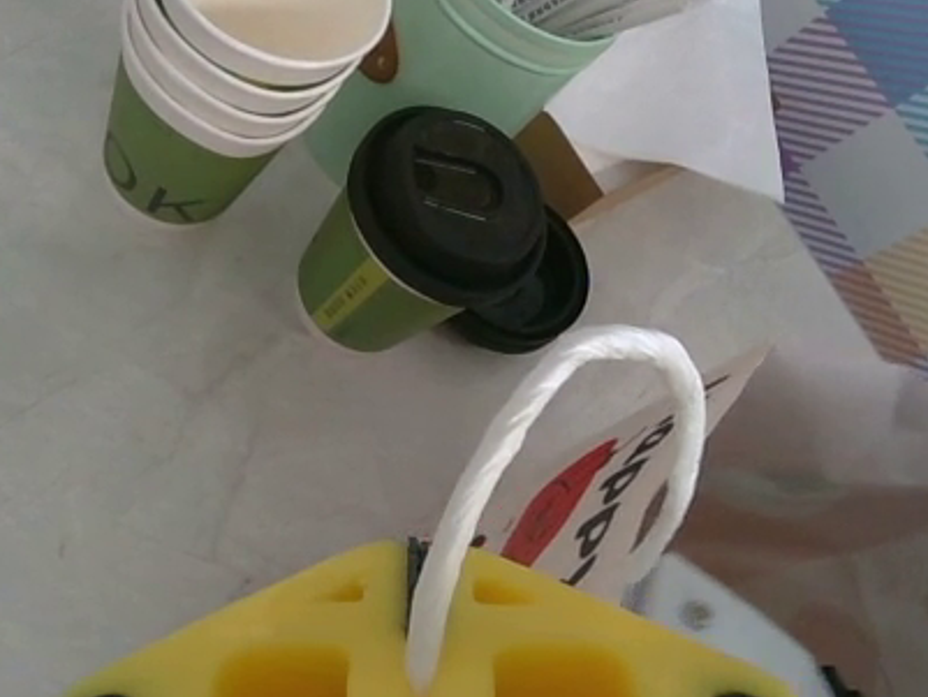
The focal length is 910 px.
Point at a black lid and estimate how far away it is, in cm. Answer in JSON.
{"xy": [445, 193], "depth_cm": 36.3}
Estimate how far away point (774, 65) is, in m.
0.72
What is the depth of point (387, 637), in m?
0.07
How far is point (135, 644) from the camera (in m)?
0.35
